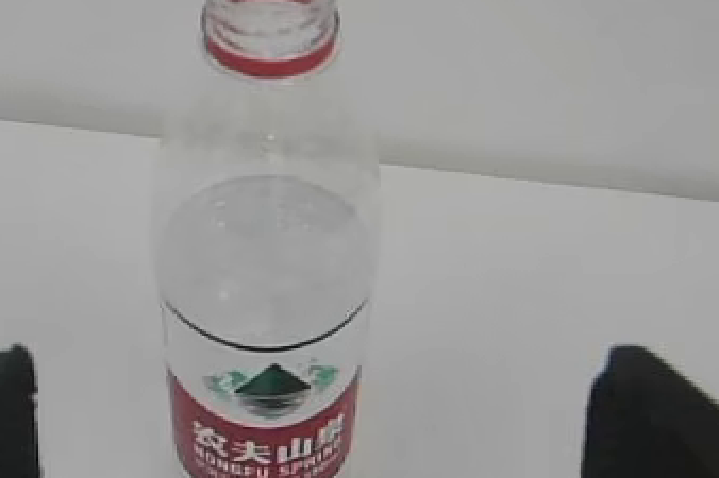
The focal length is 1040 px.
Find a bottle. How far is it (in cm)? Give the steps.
Location: (262, 268)
Edge pixels: (151, 238), (376, 248)
Span in the image = √((376 − 151)² + (248 − 238)²) = 225 px
Physical span ≈ 6.2 cm
Depth = focal length × physical span / span in the image = 1040 × 6.2 / 225 = 28.7 cm
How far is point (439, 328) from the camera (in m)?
0.445
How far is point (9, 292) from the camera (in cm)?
45.0
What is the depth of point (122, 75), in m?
0.522
